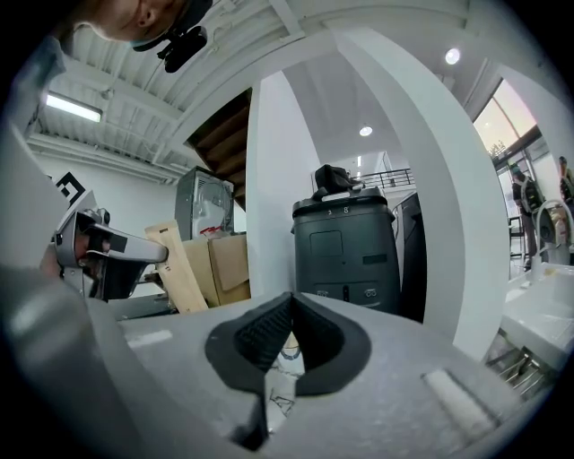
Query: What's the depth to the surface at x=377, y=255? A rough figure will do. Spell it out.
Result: Two feet
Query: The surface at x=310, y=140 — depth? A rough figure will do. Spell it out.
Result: Nine feet
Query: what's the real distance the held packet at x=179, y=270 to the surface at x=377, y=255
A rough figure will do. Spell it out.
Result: Two feet
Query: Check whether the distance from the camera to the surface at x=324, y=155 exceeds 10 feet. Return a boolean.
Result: True
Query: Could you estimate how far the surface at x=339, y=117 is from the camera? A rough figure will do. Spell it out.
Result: Fourteen feet
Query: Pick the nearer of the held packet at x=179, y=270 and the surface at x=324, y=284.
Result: The held packet at x=179, y=270
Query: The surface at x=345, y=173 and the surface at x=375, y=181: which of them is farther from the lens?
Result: The surface at x=375, y=181
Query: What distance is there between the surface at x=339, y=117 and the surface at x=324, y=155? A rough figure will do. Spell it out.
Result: Six feet
